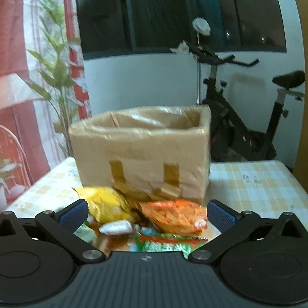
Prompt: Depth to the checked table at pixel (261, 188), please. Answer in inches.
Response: Depth: 18.3 in.

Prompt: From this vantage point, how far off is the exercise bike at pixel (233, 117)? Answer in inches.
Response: Roughly 49.4 in from the viewpoint.

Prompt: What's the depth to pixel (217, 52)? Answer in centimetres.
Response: That's 147.9 cm.

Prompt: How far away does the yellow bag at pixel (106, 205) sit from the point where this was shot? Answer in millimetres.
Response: Approximately 327 mm.

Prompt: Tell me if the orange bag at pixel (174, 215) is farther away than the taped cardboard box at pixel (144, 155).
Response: no

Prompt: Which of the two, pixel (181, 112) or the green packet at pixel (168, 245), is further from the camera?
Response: Farther: pixel (181, 112)

